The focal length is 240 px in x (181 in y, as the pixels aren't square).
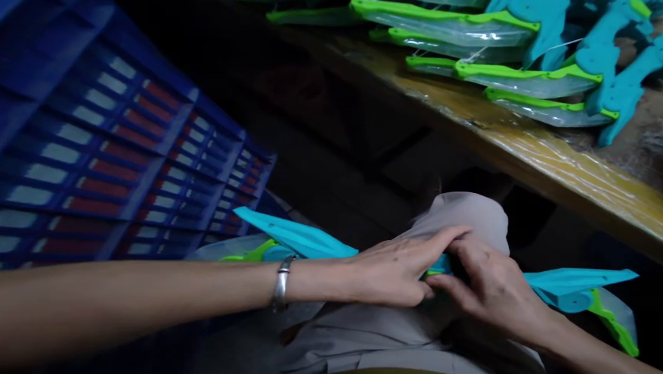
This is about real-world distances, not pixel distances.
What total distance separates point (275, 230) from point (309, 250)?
4.3 cm

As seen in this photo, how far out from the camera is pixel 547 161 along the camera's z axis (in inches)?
10.03

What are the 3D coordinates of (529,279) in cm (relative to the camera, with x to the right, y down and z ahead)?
(21.4, 13.4, 20.1)

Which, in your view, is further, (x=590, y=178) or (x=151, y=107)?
(x=151, y=107)

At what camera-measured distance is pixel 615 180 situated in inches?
8.67

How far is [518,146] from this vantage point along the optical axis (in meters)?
0.274

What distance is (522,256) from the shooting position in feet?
2.477

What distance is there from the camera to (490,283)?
0.162 m

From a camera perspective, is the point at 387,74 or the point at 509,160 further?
the point at 387,74

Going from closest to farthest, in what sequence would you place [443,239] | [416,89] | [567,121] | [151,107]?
[443,239] < [567,121] < [416,89] < [151,107]

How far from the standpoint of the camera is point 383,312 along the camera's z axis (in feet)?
0.882

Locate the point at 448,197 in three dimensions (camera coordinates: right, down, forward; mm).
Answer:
(184, 18, 355)

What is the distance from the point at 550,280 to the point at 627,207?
0.557ft

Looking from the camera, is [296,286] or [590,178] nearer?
[296,286]

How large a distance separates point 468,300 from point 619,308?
0.231m

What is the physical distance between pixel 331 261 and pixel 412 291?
7.7 centimetres

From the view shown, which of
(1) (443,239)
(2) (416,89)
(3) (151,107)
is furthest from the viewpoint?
(3) (151,107)

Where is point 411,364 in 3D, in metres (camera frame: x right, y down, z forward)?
(0.081, 0.264, 0.228)

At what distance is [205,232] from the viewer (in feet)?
1.725

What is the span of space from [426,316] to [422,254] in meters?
0.148

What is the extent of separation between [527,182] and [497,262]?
20.6 centimetres

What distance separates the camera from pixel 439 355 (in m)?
0.231

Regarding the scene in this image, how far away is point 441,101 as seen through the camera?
1.097 feet
